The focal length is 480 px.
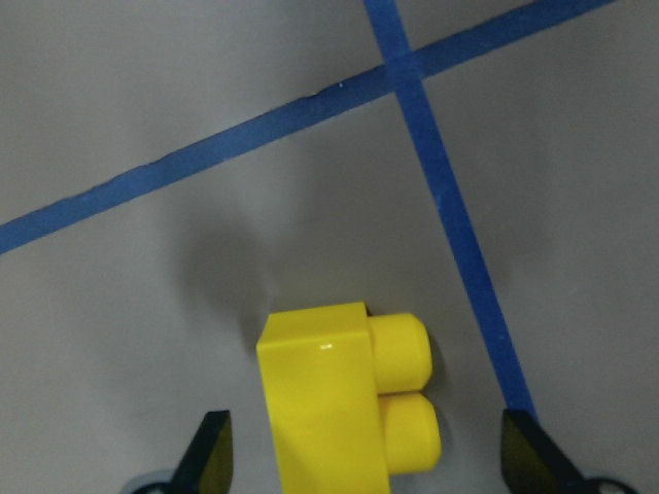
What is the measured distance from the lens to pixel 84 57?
16.3 cm

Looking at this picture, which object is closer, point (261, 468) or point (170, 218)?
point (170, 218)

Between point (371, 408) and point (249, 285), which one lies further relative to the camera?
point (249, 285)

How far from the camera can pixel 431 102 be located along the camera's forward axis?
0.166m

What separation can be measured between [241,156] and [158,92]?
3.6 centimetres

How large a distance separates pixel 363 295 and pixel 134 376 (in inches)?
3.84

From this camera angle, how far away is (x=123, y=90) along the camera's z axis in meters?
0.165

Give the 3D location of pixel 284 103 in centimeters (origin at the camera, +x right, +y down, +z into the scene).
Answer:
(-1.7, -5.0, 16.7)

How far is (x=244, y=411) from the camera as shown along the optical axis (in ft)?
0.633

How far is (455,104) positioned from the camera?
165 millimetres

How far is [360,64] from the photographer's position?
0.536ft

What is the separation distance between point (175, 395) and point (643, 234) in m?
0.189

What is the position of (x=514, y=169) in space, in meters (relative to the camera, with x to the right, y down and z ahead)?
(0.064, -0.027, 0.169)

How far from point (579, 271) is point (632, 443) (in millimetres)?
77

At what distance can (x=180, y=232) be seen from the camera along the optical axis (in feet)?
0.582

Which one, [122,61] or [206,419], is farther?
[122,61]

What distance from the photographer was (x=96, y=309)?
0.605ft

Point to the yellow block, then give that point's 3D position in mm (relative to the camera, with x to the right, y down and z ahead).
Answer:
(330, 413), at (-1, 54, 155)
